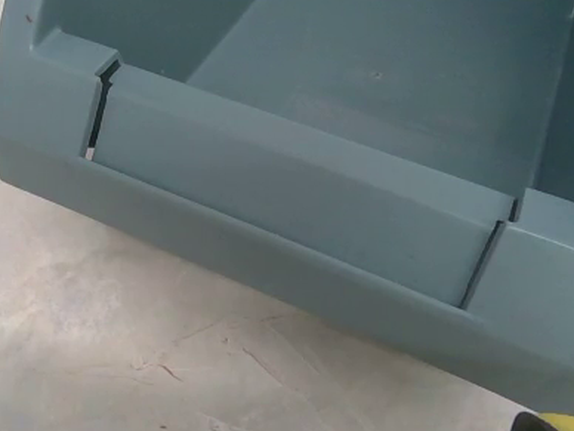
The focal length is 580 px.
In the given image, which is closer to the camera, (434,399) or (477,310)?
(477,310)

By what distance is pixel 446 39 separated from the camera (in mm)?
258

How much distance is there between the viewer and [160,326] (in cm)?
16.0

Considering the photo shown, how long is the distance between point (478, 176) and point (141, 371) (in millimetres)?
130

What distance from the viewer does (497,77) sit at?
9.59 inches

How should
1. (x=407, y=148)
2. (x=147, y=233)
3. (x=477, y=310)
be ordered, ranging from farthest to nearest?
1. (x=407, y=148)
2. (x=147, y=233)
3. (x=477, y=310)

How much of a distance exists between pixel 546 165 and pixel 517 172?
10 mm

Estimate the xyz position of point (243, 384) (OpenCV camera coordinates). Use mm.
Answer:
(-12, 45, 153)

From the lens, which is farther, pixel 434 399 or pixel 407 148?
pixel 407 148

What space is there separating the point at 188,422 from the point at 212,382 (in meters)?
0.012

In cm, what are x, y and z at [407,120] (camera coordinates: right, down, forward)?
(4.4, -3.5, 22.4)

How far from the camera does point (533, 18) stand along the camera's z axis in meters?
0.270

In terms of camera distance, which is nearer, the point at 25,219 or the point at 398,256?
the point at 398,256

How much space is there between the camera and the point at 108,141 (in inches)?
5.15

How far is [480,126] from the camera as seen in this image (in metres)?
0.224

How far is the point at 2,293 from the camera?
161mm

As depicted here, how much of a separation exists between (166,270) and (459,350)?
0.284 feet

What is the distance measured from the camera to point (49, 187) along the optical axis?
0.144 metres

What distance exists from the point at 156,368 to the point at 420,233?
79 millimetres

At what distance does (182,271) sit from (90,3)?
0.259 feet

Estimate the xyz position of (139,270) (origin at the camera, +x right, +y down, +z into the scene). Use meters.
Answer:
(-0.044, 0.017, 0.171)

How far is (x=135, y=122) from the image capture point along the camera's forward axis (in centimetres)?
12.9

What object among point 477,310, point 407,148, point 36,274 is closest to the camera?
point 477,310
